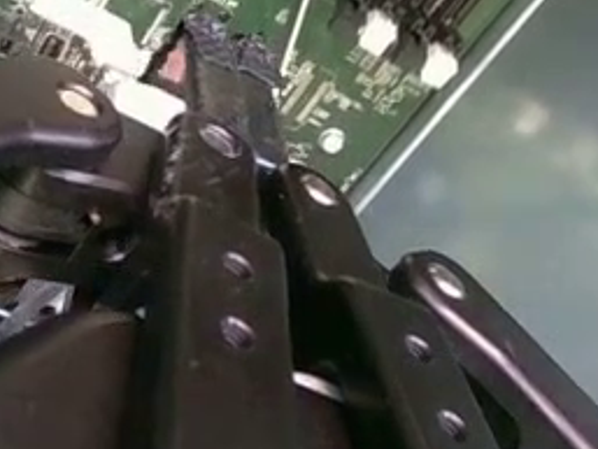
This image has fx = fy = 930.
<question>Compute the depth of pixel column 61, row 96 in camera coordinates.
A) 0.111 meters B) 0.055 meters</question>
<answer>A)</answer>
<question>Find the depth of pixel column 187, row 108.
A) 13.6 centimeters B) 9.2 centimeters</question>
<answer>A)</answer>
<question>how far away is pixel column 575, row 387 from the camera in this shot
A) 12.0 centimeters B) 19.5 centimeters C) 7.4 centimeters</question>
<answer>A)</answer>
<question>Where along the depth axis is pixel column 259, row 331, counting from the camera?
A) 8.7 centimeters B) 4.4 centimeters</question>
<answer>A)</answer>
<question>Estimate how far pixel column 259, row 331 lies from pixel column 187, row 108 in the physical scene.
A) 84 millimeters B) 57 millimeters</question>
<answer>B)</answer>
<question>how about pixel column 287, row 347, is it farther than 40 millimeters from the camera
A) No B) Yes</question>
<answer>B)</answer>
